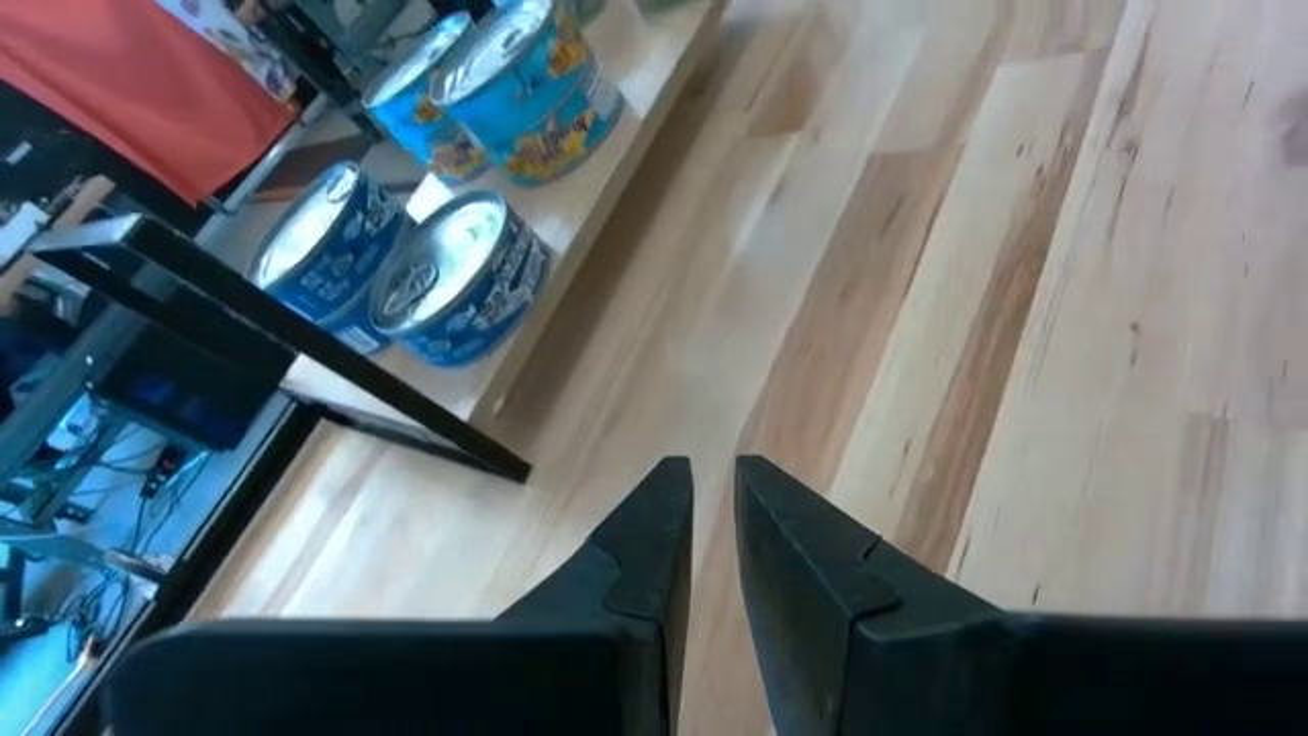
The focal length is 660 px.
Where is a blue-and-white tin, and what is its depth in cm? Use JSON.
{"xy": [411, 119], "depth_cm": 39.2}
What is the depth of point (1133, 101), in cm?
24.8
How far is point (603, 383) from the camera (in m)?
0.320
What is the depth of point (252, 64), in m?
3.633
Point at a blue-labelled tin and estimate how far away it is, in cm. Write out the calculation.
Position in the image: (464, 272)
Endpoints: (401, 343), (521, 223)
Span in the image = sqrt((521 - 401)**2 + (343 - 223)**2) = 170 px
Physical span ~ 7.6 cm
Distance = focal length * physical span / span in the image = 660 * 7.6 / 170 = 29.5 cm
